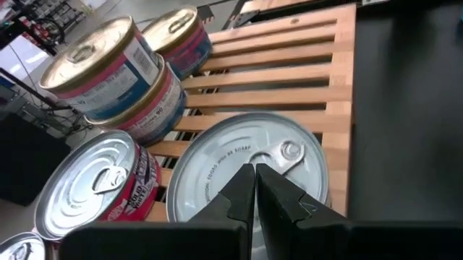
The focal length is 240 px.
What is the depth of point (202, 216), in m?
0.060
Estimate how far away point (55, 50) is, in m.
2.725
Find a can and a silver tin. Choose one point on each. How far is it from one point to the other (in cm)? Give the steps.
Can: at (102, 185), depth ≈ 15.6 cm
Silver tin: at (23, 246), depth ≈ 14.8 cm
Offset in the image plane ≈ 5.9 cm
Depth offset = 15.6 - 14.8 = 0.8 cm
Total distance = √(offset in the image plane² + depth offset²) = √(5.9² + 0.8²) = 6.0 cm
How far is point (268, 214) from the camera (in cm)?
8.1
